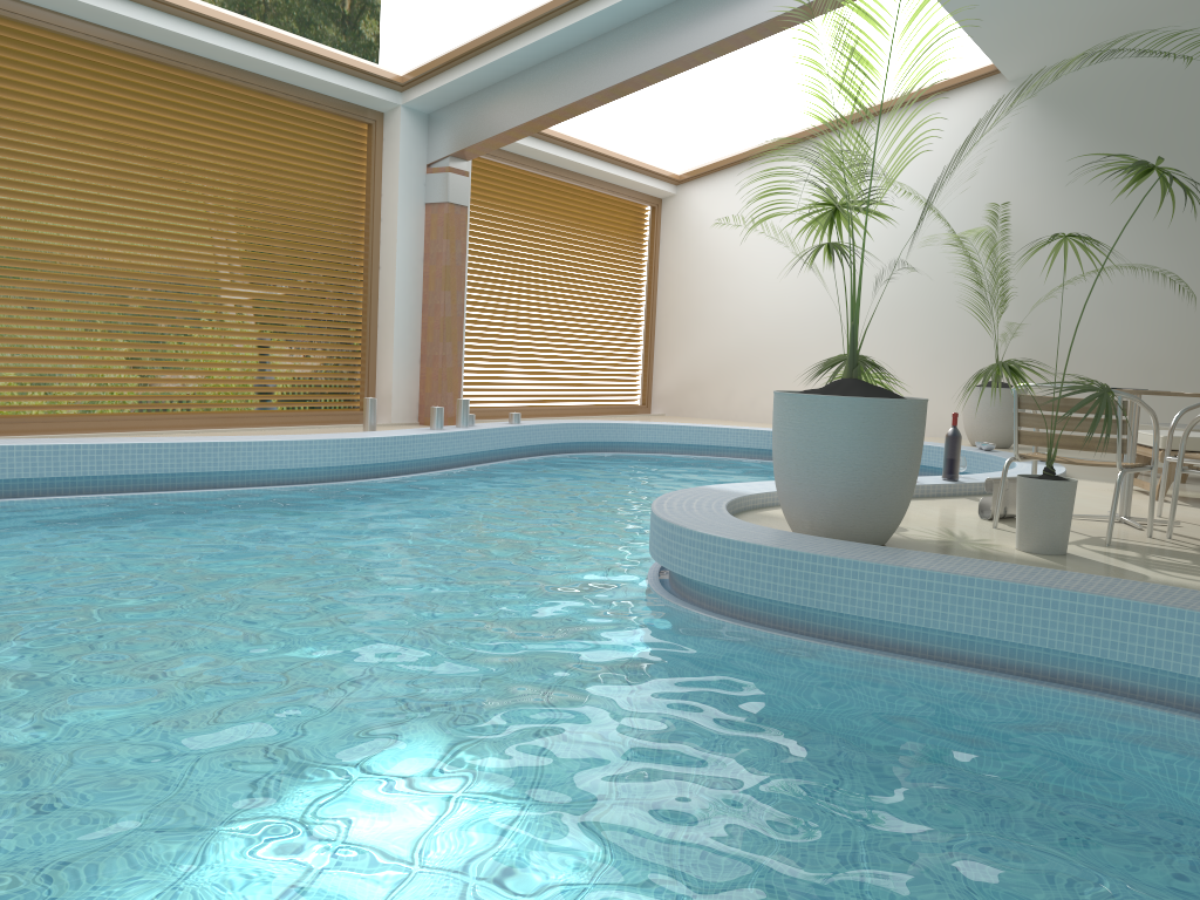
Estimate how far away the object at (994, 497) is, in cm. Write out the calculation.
Edges: (990, 477), (990, 520)
True size ≈ 23.0 cm
Apparent size = 520 − 477 = 43 px
Focal length ≈ 1040 px
Depth = focal length × true size / apparent size = 1040 × 23.0 / 43 = 556.3 cm
